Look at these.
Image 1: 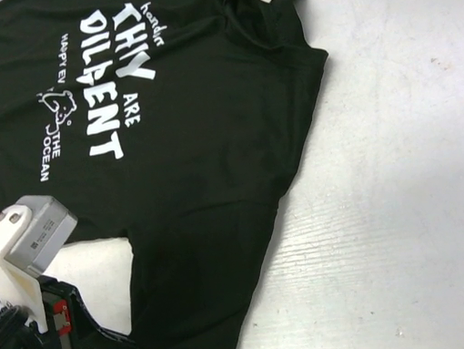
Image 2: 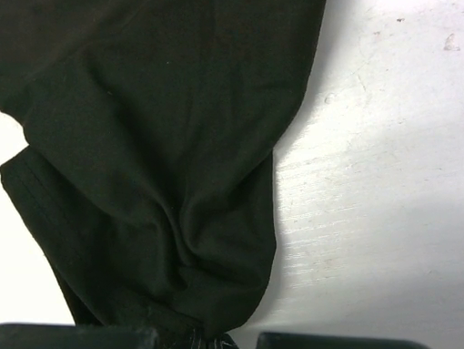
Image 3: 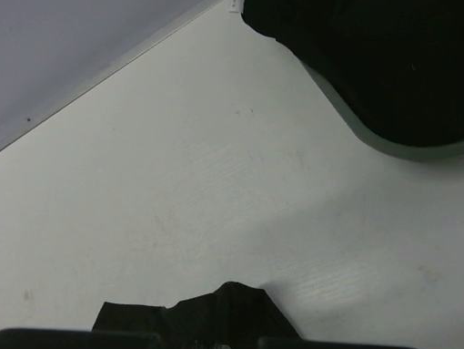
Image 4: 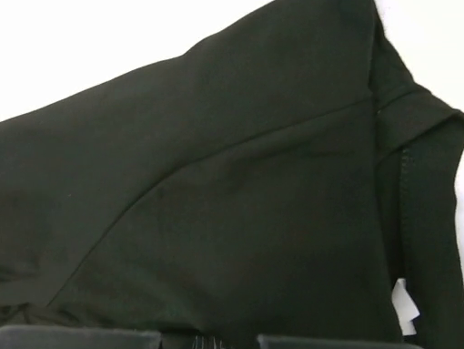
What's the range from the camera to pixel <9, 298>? 18.2 centimetres
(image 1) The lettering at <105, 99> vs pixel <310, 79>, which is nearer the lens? pixel <310, 79>
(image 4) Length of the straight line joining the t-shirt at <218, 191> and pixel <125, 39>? 8.8 centimetres
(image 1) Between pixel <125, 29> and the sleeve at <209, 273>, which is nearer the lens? the sleeve at <209, 273>
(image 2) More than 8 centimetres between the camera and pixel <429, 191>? yes
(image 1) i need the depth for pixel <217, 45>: 32.2 centimetres
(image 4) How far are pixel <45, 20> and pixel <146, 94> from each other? 6.5 centimetres
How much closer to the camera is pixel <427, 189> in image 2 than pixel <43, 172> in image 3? 32.3 centimetres
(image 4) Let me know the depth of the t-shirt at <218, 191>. 17.6 centimetres
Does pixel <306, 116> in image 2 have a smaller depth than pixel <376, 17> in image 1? yes
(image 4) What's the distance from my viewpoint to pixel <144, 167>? 17.8 centimetres
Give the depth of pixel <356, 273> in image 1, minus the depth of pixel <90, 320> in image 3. -11.3 centimetres
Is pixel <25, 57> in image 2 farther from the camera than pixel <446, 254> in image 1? no
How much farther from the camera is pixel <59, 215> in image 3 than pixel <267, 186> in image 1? 13.1 centimetres
